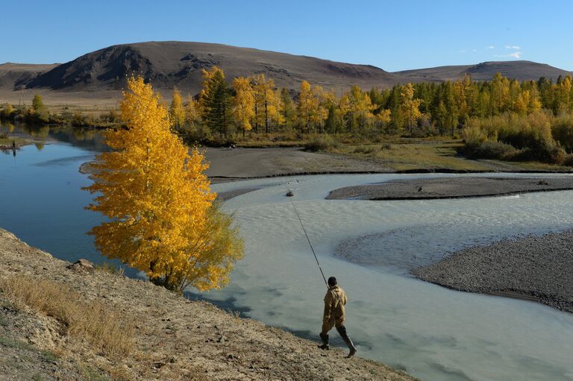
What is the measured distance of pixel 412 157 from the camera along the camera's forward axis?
61.9m

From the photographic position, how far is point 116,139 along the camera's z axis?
1798cm

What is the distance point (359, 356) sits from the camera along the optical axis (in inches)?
555

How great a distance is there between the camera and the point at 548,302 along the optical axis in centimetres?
1886

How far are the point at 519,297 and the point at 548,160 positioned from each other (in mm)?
46727

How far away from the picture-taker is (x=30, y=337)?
30.5ft

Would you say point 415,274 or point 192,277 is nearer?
point 192,277

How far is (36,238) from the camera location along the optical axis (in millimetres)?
27094

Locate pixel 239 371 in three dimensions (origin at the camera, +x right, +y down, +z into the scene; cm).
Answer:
(-95, 371, 1040)

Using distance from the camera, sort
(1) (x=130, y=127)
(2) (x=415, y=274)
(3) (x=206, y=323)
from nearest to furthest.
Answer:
(3) (x=206, y=323) → (1) (x=130, y=127) → (2) (x=415, y=274)

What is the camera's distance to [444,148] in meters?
73.3

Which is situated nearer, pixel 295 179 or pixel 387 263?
pixel 387 263

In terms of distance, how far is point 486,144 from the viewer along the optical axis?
67250mm

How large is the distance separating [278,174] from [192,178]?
111 ft

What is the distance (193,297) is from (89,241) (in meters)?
9.98

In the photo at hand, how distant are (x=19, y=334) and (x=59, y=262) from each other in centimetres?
693

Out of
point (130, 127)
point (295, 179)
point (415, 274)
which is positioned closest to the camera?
point (130, 127)

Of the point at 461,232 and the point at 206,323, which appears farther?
the point at 461,232

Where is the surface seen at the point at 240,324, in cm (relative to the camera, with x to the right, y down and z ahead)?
(-127, 371, 1402)

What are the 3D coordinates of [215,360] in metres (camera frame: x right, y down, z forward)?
(-1.52, 3.62, 10.81)

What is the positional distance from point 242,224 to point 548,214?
19.8 metres

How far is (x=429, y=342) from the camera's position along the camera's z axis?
51.1 ft

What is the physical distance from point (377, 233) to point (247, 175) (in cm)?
2455
